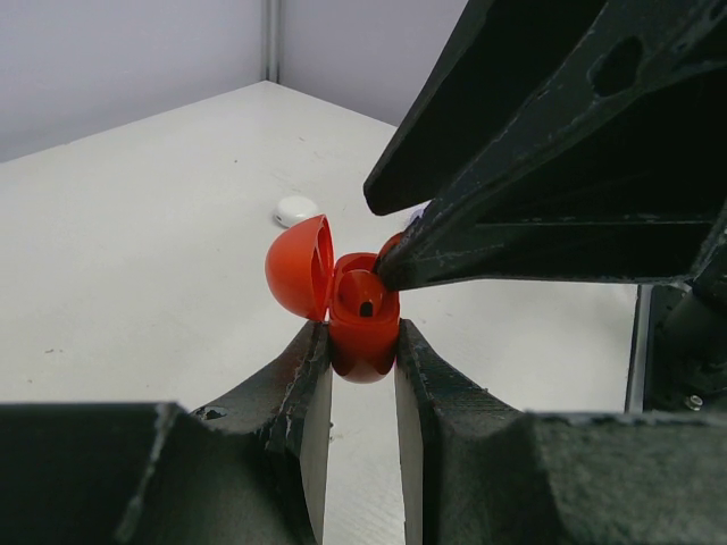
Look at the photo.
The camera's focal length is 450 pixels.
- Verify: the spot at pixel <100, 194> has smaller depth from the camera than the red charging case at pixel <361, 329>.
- no
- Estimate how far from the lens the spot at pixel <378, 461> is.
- roughly 31.0 centimetres
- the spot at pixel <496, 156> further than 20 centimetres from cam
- no
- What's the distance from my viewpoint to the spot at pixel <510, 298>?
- roughly 46.5 centimetres
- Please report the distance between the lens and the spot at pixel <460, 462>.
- roughly 4.6 centimetres
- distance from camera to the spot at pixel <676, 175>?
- roughly 9.6 centimetres
